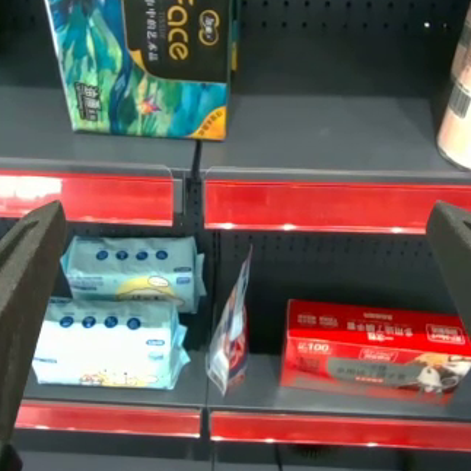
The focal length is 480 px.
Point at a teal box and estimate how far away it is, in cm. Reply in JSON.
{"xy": [142, 18], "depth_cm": 35.5}
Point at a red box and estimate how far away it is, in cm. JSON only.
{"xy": [391, 353], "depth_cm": 62.1}
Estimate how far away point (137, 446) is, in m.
0.875
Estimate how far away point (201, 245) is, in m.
0.763
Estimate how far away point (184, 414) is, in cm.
67.0
